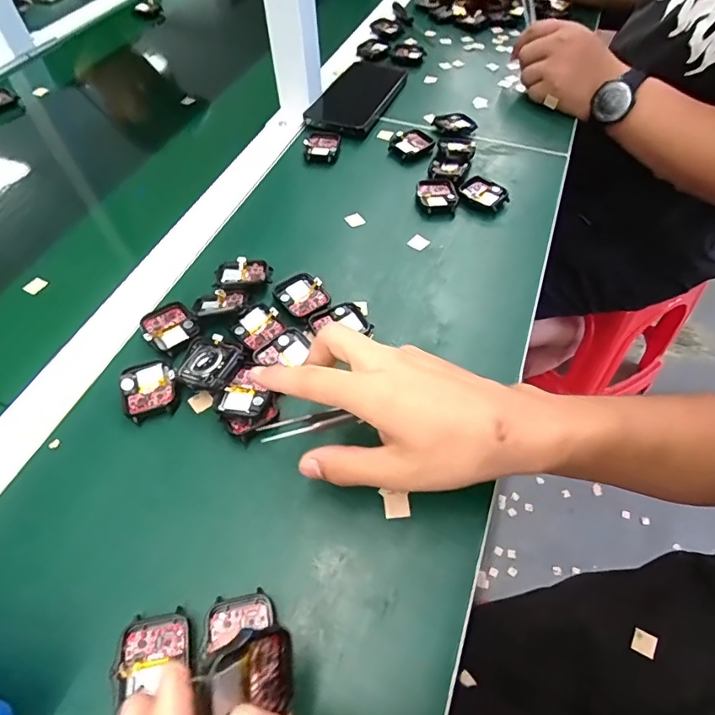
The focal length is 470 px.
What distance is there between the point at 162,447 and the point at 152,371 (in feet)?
0.192

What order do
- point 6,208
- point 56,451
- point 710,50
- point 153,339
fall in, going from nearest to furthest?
1. point 56,451
2. point 153,339
3. point 710,50
4. point 6,208

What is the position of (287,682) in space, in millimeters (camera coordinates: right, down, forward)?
(-30, 140, 201)

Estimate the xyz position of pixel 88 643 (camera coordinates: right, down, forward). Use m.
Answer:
(-0.153, 0.163, 0.270)

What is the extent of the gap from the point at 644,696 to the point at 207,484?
1.173ft

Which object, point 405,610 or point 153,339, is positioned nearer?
point 405,610

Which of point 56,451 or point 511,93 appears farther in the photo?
point 511,93

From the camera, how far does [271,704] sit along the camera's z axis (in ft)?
0.635

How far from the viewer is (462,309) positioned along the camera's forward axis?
0.397m

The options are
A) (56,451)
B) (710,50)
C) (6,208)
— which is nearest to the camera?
(56,451)

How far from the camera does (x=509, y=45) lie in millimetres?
697

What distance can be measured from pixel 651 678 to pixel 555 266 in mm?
554

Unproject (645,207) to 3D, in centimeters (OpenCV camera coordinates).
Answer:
(38.1, -19.7, 61.8)

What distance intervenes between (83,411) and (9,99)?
508mm

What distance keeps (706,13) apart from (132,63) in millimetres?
1259

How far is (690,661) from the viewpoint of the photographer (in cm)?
34.2

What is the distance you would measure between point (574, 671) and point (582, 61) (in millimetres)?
644

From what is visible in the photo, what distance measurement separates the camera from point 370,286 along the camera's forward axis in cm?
41.7

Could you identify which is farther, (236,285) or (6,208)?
(6,208)

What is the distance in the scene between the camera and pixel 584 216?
2.145 ft

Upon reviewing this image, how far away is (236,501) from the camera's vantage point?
0.312 m

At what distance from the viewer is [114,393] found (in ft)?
1.119

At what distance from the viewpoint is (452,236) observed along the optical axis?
0.445 m
